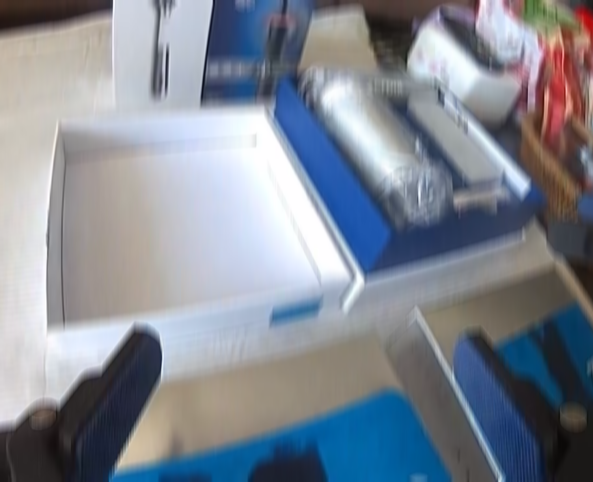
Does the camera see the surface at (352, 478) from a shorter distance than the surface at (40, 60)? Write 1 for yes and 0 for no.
1

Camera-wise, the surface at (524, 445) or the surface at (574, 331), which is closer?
the surface at (524, 445)

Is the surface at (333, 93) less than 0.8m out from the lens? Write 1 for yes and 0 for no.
1

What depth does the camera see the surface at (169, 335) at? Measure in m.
approx. 0.243m

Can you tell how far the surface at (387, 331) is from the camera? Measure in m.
approx. 0.295m

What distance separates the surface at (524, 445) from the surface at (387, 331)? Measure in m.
approx. 0.230m

